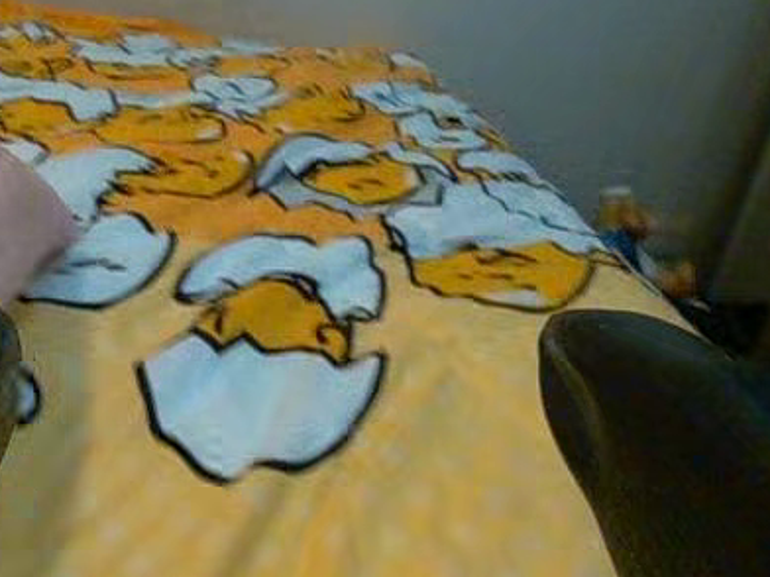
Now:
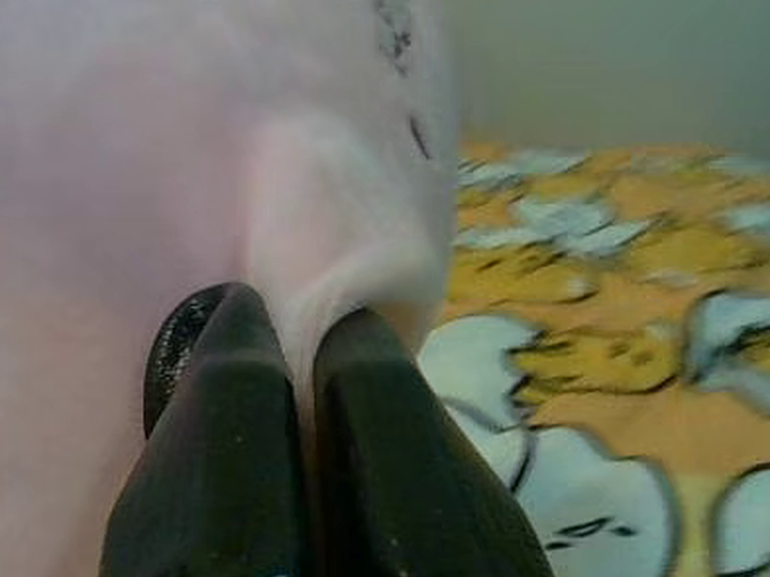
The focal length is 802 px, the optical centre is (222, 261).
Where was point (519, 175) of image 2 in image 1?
[219, 56]
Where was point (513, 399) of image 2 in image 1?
[100, 198]
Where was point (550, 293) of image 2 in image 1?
[185, 136]
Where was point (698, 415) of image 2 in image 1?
[234, 208]
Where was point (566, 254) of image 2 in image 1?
[219, 111]
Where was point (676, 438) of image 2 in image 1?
[206, 221]
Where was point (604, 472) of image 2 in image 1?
[132, 238]
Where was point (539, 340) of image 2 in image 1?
[154, 167]
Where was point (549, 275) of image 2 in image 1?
[194, 124]
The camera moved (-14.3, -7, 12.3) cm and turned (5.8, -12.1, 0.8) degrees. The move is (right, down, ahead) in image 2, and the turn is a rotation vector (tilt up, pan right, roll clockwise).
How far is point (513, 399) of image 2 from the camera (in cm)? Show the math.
Match in image 1: (100, 198)
Lens distortion: small
Corrected for the turn = (100, 198) rotated by (-5.8, 12.1, -0.8) degrees = (270, 280)
Disparity in x = 270 − 513 = -243 px
Pixels from centre = 270 − 222 = 48 px
Depth = (focal length × move right − pixels from centre × move ahead) / disparity = (802 × (-14.3) − 48 × 12.3) / (-243) = (-11468.6 − 590.4) / (-243) = -12059 / (-243) = 49.6 cm
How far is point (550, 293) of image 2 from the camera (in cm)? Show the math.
Match in image 1: (185, 136)
Lens distortion: small
Corrected for the turn = (185, 136) rotated by (-5.8, 12.1, -0.8) degrees = (354, 217)
Disparity in x = 354 − 550 = -196 px
Pixels from centre = 354 − 222 = 132 px
Depth = (focal length × move right − pixels from centre × move ahead) / disparity = (802 × (-14.3) − 132 × 12.3) / (-196) = (-11468.6 − 1623.6) / (-196) = -13092.2 / (-196) = 66.8 cm
